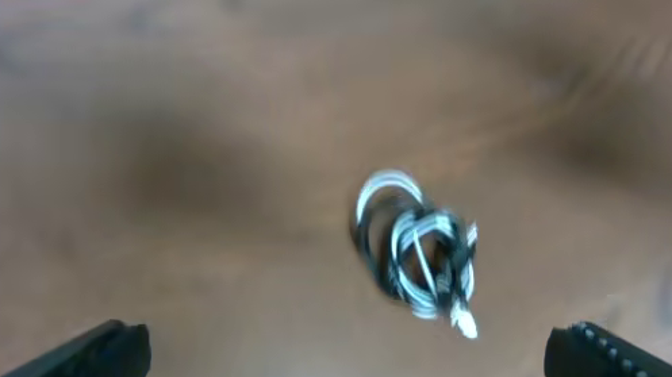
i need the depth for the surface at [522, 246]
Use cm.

39.2 cm

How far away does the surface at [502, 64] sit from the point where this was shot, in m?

0.472 m

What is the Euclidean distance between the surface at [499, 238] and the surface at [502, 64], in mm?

201 mm

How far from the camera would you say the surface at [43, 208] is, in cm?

32.4 cm

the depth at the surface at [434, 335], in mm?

345 mm

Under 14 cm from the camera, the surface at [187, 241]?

No

